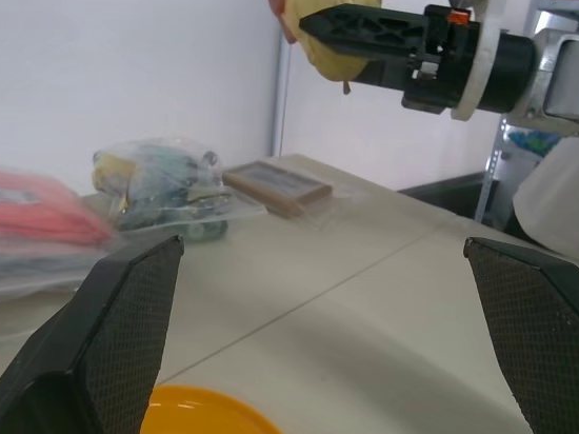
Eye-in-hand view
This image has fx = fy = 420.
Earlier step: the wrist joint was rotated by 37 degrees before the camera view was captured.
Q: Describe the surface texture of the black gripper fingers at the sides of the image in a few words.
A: Fine, bumpy grid-like texture
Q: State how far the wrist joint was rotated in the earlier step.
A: The wrist joint was rotated by 37 degrees.
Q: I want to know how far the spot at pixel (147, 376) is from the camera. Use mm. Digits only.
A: 77
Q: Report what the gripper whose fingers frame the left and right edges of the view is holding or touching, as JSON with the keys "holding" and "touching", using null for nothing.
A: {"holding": null, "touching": null}
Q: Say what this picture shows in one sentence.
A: Between two black gripper fingers, a pale tabletop holds an orange, plate-like object and several items in clear plastic bags, while another robot arm at the upper right holds something pale yellow.
